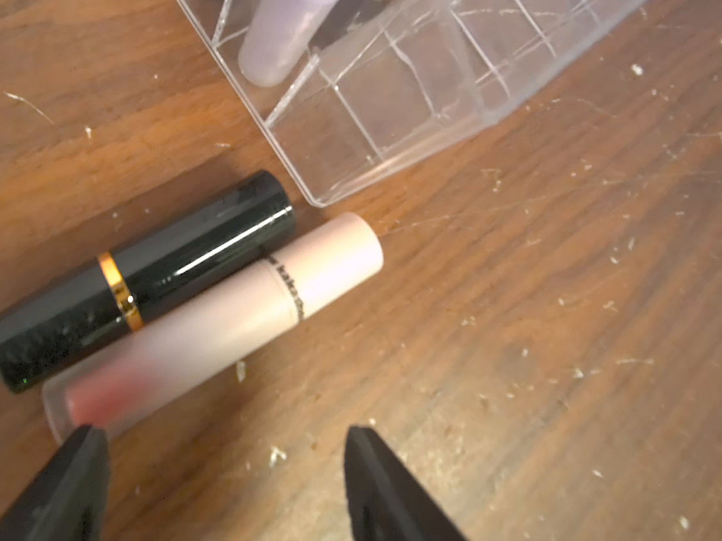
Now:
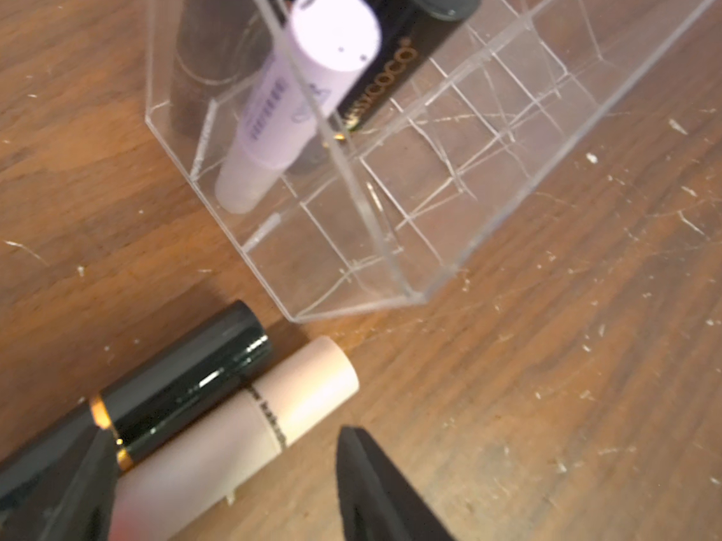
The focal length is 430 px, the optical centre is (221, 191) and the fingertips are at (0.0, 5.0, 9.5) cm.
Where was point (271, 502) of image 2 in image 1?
[282, 382]
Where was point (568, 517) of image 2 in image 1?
[581, 420]
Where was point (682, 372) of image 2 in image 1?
[707, 292]
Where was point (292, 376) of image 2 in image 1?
[315, 248]
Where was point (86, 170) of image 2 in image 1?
[97, 26]
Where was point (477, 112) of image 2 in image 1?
[523, 7]
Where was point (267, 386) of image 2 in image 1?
[287, 256]
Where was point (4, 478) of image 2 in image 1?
[2, 326]
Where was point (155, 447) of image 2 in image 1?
[167, 309]
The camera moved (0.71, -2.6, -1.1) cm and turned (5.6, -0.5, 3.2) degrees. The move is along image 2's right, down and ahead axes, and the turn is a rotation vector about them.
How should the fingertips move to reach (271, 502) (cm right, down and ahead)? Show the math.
Same point in image 1: (282, 382)
Lens distortion: small, but non-square pixels can throw off triangulation
Depth ≈ 12.9 cm
Right of the camera ≈ 1.5 cm
Down from the camera ≈ 8.7 cm
Offset = (right, down, depth) − fingertips = (1.5, 8.7, 12.9) − (0.0, 5.0, 9.5) = (1.5, 3.7, 3.4) cm
If I closed now, would that point be between the fingertips? no
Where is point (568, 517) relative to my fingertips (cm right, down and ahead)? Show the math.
Same point in image 1: (581, 420)
Lens distortion: small
Corrected for the turn = (581, 420) rotated by (-5.6, 0.5, -3.2) degrees = (623, 457)
Disparity in y = 457 − 517 = -60 px
Pixels from centre = 457 − 191 = 266 px
Depth = (focal length × move down − pixels from centre × move ahead) ÷ disparity = (430 × (-2.6) − 266 × (-1.1)) ÷ (-60) = (-1118 − (-292.6)) ÷ (-60) = -825.4 ÷ (-60) = 13.8 cm
Right of the camera ≈ 11.2 cm
Down from the camera ≈ 9.8 cm
Offset = (right, down, depth) − fingertips = (11.2, 9.8, 13.8) − (0.0, 5.0, 9.5) = (11.2, 4.8, 4.3) cm
If I closed now, would that point be between the fingertips? no
